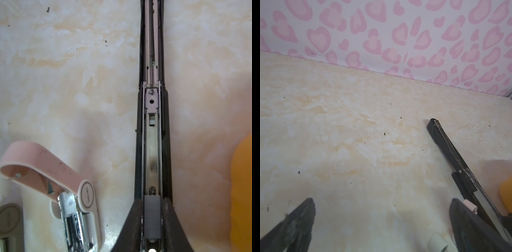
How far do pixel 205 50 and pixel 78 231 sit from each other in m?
0.209

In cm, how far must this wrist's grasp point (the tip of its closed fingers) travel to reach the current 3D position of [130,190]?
4.8

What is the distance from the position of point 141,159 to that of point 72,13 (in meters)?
0.205

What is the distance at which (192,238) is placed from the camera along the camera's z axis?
116mm

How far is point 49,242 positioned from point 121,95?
0.502 feet

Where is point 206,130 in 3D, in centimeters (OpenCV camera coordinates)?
(8.1, 0.5, 13.0)

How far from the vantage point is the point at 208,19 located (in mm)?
153

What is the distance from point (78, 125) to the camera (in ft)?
0.551

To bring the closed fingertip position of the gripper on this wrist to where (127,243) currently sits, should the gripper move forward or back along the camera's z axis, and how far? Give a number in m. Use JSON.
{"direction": "back", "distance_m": 0.031}

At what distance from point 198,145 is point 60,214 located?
0.141 metres

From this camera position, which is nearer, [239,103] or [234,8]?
[239,103]

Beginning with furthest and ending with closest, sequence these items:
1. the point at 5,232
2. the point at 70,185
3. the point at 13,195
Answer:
the point at 13,195
the point at 5,232
the point at 70,185

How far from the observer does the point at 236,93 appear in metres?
0.129

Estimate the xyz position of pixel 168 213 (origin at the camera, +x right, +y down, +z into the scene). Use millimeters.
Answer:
(24, 45, 74)

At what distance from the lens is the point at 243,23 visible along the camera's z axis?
14.1 centimetres

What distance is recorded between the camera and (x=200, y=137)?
0.131m

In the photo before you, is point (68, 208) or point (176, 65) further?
point (176, 65)

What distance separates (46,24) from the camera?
0.210 m

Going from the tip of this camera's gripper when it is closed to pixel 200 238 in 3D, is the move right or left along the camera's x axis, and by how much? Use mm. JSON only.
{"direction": "right", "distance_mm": 50}

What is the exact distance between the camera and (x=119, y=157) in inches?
5.84

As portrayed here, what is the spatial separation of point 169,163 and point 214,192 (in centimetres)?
5.4

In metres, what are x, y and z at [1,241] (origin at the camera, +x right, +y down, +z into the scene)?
(-0.108, 0.096, 0.148)

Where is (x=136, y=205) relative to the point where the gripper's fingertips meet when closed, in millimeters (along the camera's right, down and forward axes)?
(-9, -6, -8)

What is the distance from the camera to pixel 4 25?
8.92 inches

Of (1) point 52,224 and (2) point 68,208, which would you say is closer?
(2) point 68,208

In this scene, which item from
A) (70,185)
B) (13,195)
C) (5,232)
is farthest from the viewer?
(13,195)

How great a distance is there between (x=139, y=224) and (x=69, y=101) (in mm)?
146
